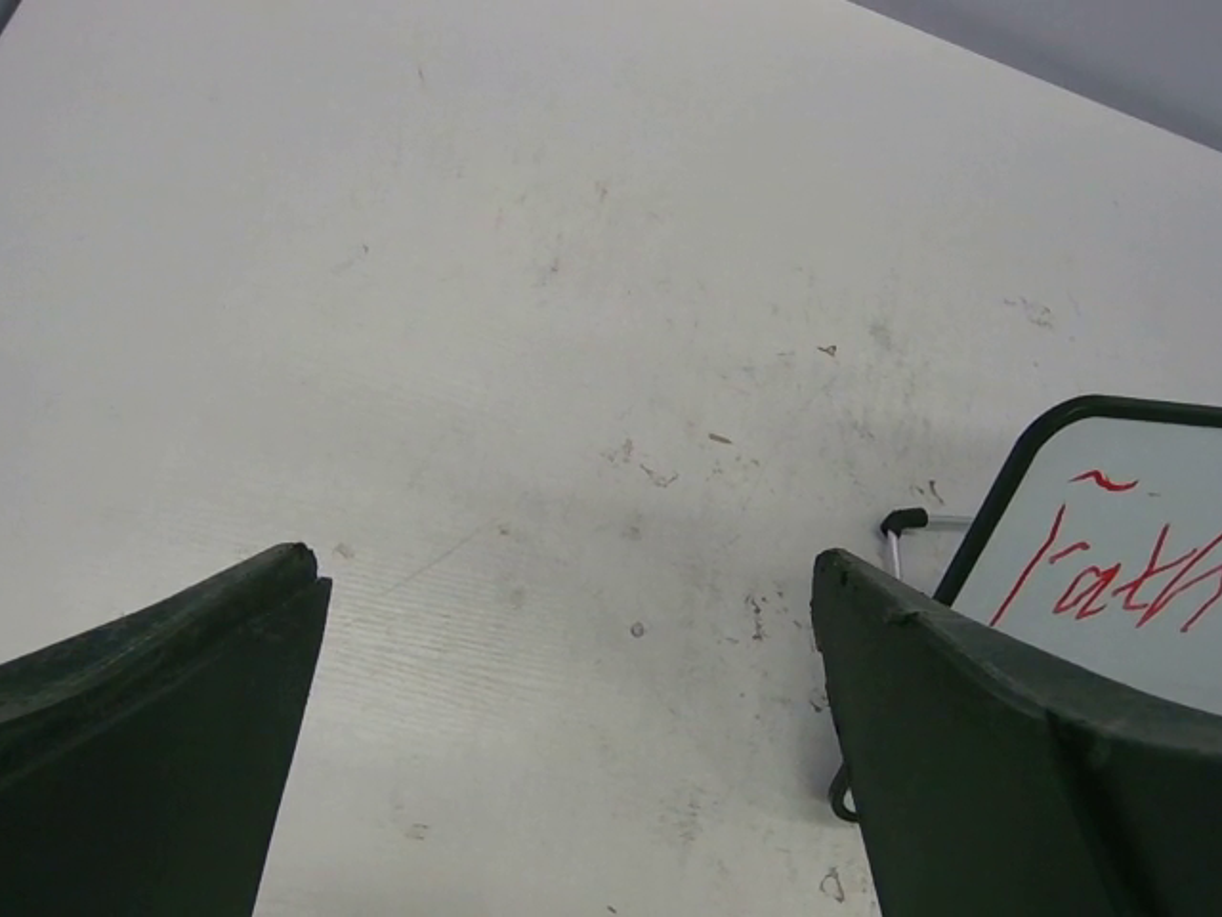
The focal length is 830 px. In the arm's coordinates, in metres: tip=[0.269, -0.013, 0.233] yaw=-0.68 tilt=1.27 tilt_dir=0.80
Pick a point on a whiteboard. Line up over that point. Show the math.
Whiteboard: at (1177, 553)
Going straight down, the gripper lands at: (436, 691)
Offset right in the image ≈ 0.245 m
Offset up in the image ≈ 0.042 m
Image right, in the arm's axes = (cos(yaw), sin(yaw)) = (cos(-0.68), sin(-0.68)) = (0.778, -0.629)
Image up, in the arm's axes = (-sin(yaw), cos(yaw)) = (0.629, 0.778)
Move = offset right × image right + offset up × image up = 0.245 × (0.778, -0.629) + 0.042 × (0.629, 0.778) = (0.217, -0.121) m
New position = tip + move = (0.269, -0.013) + (0.217, -0.121) = (0.486, -0.134) m
Length of the move = √(0.217² + (-0.121)²) = 0.248 m
Already lined up (within 0.02 m)? 0.248 ≥ 0.02, so no
